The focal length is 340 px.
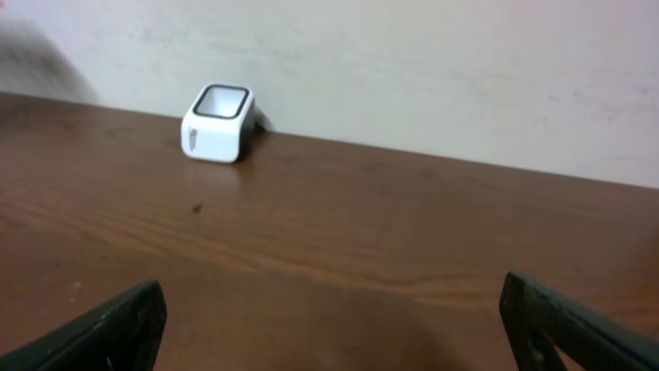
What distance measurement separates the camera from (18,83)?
668 millimetres

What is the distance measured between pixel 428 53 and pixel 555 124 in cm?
24.2

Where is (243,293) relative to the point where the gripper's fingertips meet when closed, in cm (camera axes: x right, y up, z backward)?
(-7.4, -6.3, -20.4)

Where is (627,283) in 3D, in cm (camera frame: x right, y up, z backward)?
(32.4, -10.7, -35.6)

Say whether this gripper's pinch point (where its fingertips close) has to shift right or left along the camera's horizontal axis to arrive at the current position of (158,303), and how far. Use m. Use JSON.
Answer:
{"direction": "left", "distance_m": 0.047}

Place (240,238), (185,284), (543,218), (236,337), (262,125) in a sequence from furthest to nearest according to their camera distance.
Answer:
(262,125) > (543,218) > (240,238) > (185,284) > (236,337)

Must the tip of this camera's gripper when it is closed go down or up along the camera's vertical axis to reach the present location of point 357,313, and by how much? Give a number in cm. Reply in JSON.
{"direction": "down", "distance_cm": 7.8}

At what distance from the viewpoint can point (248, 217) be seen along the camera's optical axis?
394mm

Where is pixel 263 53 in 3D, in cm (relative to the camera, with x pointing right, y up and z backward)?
(-10.7, 22.1, -56.2)

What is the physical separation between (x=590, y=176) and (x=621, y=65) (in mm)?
187

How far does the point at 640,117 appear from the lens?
1.714 ft

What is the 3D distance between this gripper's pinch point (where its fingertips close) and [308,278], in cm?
23.3

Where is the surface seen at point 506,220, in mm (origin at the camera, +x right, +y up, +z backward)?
(239, -48, -442)

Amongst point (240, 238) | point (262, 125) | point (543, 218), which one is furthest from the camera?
point (262, 125)

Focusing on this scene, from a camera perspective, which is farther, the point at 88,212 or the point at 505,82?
the point at 505,82

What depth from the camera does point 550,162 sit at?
577mm

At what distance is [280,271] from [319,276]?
0.126 ft

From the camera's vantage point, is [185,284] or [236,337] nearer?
[236,337]

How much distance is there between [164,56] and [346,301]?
53.8 centimetres

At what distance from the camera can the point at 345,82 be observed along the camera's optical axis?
56.5 centimetres

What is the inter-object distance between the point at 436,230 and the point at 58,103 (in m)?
0.74

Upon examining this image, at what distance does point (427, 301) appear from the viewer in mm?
310

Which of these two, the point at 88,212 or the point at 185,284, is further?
the point at 88,212

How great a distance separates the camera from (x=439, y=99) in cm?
55.4

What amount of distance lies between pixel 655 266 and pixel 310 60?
0.54m

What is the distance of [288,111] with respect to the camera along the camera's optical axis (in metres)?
0.61

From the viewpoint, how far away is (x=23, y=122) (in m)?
0.56
